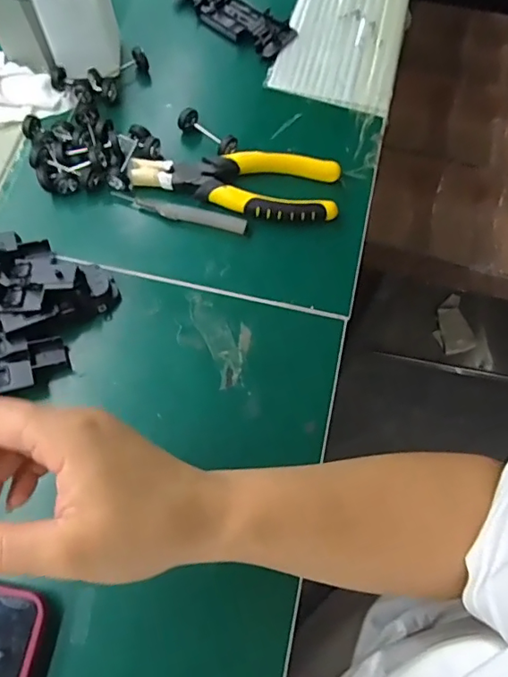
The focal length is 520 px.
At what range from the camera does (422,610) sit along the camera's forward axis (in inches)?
14.75

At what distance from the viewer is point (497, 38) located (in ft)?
2.592

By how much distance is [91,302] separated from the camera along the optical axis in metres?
0.379

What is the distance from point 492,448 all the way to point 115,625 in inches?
37.05

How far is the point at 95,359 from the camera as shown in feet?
1.246

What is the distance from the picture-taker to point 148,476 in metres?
0.233

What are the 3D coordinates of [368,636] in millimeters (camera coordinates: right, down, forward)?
(83, 216, 376)

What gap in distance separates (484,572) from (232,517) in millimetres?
135

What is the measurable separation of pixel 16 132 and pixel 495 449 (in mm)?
1021

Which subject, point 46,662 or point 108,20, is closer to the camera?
point 46,662

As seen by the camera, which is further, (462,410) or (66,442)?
(462,410)

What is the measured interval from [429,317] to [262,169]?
66.6cm

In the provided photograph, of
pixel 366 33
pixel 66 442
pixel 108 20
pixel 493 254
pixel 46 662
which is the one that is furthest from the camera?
pixel 493 254

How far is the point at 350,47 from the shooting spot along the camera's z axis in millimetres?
481

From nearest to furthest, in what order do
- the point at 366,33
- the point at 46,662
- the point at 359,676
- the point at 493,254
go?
the point at 46,662 → the point at 359,676 → the point at 366,33 → the point at 493,254

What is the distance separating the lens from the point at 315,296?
39.7 centimetres

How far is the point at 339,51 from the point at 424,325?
0.625 m

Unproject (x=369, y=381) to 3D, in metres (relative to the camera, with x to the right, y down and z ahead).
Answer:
(0.238, 0.089, 1.069)

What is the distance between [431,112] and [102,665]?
0.732 meters

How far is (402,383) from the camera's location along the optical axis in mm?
1048

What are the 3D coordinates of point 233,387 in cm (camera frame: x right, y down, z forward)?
(-1.4, 3.5, 37.1)

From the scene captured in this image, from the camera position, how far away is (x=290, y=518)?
0.259 m

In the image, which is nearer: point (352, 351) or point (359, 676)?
point (359, 676)
